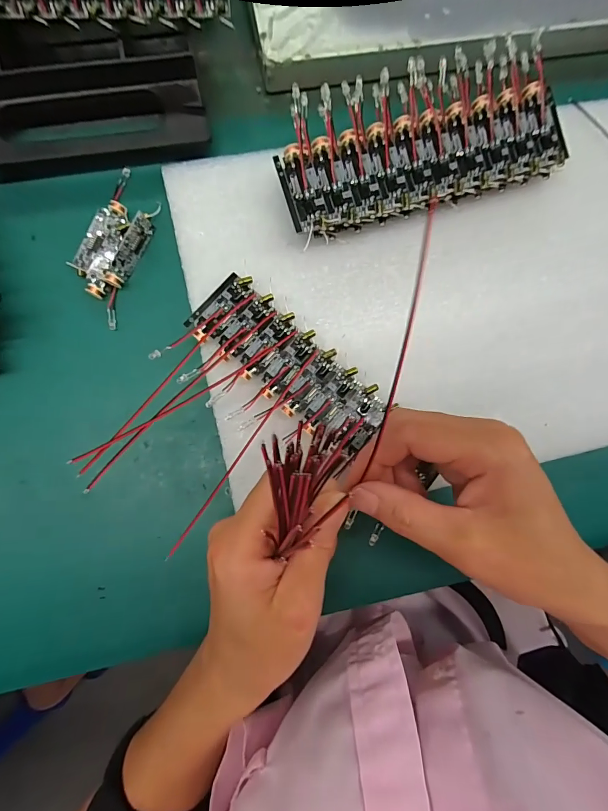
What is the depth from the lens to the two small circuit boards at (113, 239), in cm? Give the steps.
Opposite edges: (127, 168), (112, 329)
Actual size across the view ≈ 9.3 cm
Size in pixels = √((127 - 112)² + (329 - 168)²) = 162 px
Focal length ≈ 390 px
Distance from the camera = focal length × actual size / size in pixels = 390 × 9.3 / 162 = 22.4 cm
